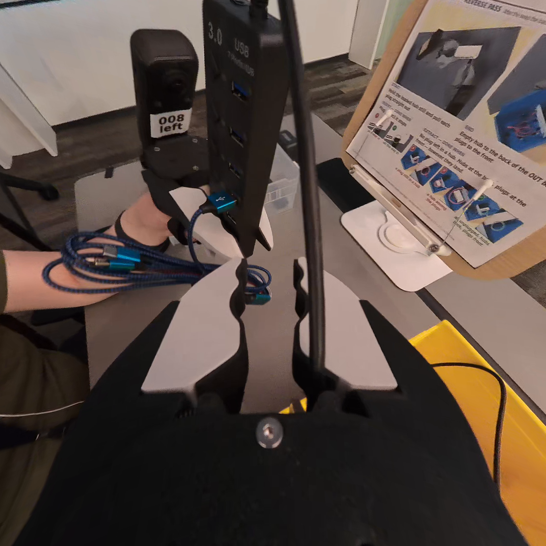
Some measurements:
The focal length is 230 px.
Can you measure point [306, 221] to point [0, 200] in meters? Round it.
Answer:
About 1.78 meters.
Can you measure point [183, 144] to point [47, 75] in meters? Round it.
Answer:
About 2.83 meters.
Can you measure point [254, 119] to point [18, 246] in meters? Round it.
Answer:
About 2.10 meters.
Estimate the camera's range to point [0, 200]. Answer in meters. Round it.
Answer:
About 1.15 meters.
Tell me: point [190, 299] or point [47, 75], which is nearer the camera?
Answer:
Point [190, 299].
